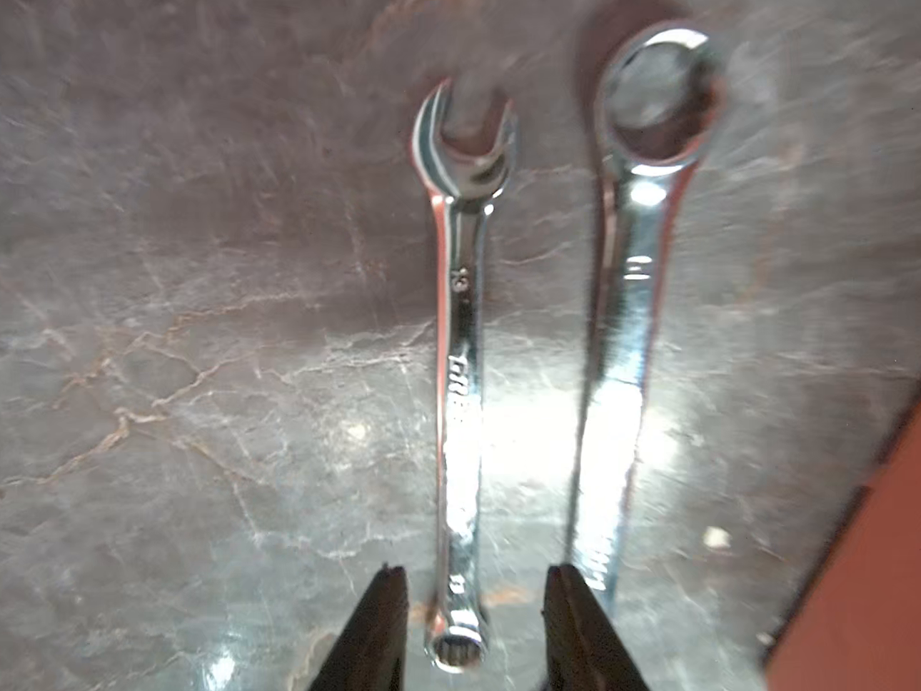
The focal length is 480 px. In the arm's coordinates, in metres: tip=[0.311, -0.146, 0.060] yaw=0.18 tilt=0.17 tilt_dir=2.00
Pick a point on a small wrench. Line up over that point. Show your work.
Small wrench: at (462, 367)
Spot straight below the gripper: (484, 446)
Gap right in the picture: about -0.006 m
Gap up in the picture: about 0.023 m
Picture right, in the arm's axes = (cos(yaw), sin(yaw)) = (cos(0.18), sin(0.18)) = (0.984, 0.179)
Picture up, in the arm's axes = (-sin(yaw), cos(yaw)) = (-0.179, 0.984)
Move = gap right * picture right + gap up * picture up = -0.006 * (0.984, 0.179) + 0.023 * (-0.179, 0.984) = (-0.010, 0.022) m
New position = tip + move = (0.311, -0.146) + (-0.010, 0.022) = (0.301, -0.124) m
Length of the move = sqrt((-0.010)^2 + 0.022^2) = 0.024 m
Lined up already (within 0.02 m)? 0.024 >= 0.02, so no
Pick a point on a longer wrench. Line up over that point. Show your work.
Longer wrench: at (619, 337)
Spot straight below the gripper: (484, 446)
Gap right in the picture: about 0.036 m
Gap up in the picture: about 0.033 m
Picture right, in the arm's axes = (cos(yaw), sin(yaw)) = (cos(0.18), sin(0.18)) = (0.984, 0.179)
Picture up, in the arm's axes = (-sin(yaw), cos(yaw)) = (-0.179, 0.984)
Move = gap right * picture right + gap up * picture up = 0.036 * (0.984, 0.179) + 0.033 * (-0.179, 0.984) = (0.030, 0.039) m
New position = tip + move = (0.311, -0.146) + (0.030, 0.039) = (0.341, -0.107) m
Length of the move = sqrt(0.030^2 + 0.039^2) = 0.049 m
Lined up already (within 0.02 m)? 0.049 >= 0.02, so no
